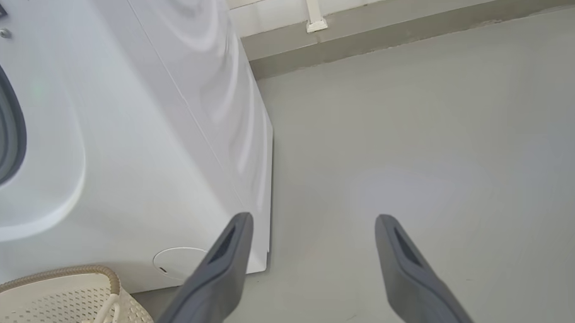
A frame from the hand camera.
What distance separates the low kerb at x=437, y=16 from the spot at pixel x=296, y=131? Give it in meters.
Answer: 0.548 m
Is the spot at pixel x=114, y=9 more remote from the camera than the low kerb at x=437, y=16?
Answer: nope
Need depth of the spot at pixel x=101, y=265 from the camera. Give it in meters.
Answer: 0.445 m
